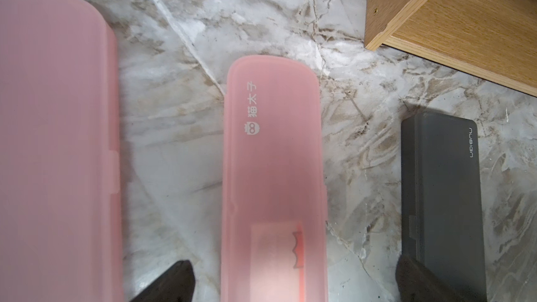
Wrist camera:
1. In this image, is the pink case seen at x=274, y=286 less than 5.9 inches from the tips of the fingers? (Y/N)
Y
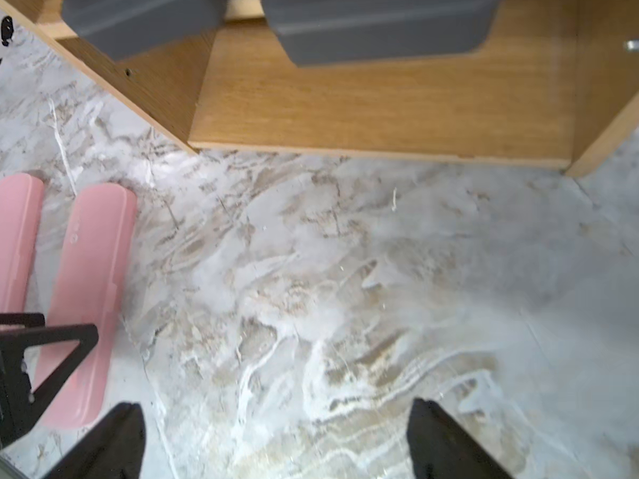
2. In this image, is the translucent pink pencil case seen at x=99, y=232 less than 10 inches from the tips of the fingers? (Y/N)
N
